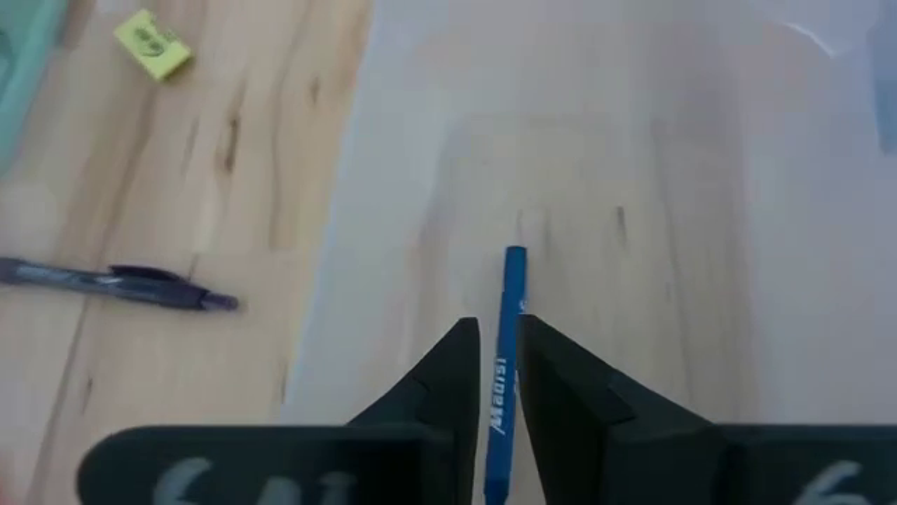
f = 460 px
Spin the picture half a turn in its own plane. Which side of the dark pen at (145, 285) is the blue pen at (499, 453) on then, right or left?
Answer: Left
Treating the picture as a map oriented with north at the top, which is further south: the dark pen at (145, 285) or the blue pen at (499, 453)?
Answer: The blue pen
Pulling the dark pen at (145, 285) to centre it in the picture: is the leading edge its left or right side?
Answer: Right
